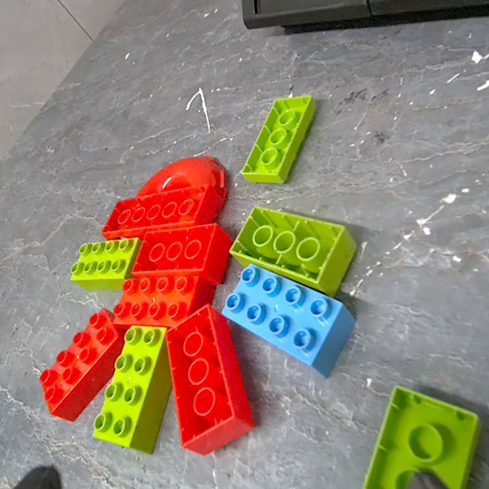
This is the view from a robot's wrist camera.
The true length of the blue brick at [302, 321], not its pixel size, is 6.6 cm.
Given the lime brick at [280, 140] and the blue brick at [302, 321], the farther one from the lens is the lime brick.
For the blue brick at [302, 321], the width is 3.1 cm.
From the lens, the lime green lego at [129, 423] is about 24.3 cm away.
